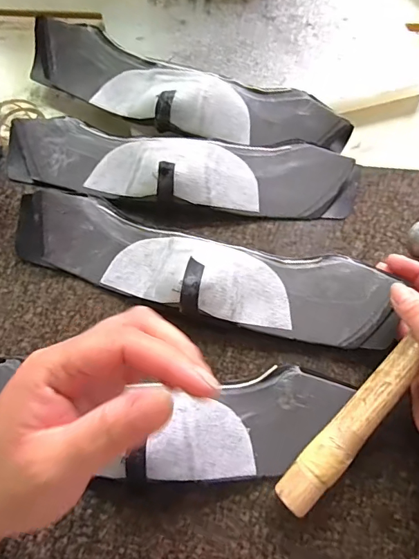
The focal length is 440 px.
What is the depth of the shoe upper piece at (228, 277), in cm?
35.4
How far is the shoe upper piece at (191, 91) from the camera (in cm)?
41.1
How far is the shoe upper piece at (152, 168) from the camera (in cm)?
39.2
